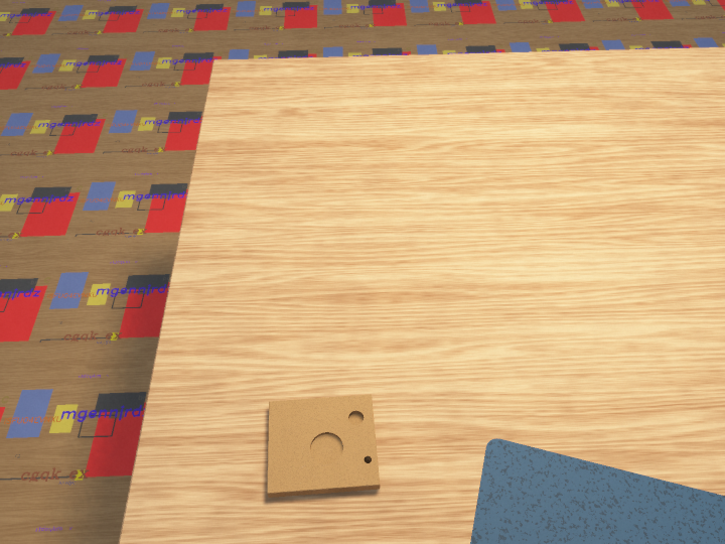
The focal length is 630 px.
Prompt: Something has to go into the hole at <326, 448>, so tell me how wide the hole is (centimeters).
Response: 3.4 centimetres

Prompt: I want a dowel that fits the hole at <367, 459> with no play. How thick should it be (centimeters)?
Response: 0.8 centimetres

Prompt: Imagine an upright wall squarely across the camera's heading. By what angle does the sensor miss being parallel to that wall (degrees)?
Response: 52 degrees

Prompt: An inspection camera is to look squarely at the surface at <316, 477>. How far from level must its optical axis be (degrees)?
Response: 90 degrees

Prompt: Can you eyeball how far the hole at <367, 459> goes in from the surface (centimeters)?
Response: 1.1 centimetres

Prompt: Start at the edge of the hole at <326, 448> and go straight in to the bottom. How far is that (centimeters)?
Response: 0.4 centimetres

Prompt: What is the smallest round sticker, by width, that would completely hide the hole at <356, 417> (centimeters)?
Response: 1.6 centimetres

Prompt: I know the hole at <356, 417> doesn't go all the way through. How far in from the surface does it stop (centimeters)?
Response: 0.7 centimetres

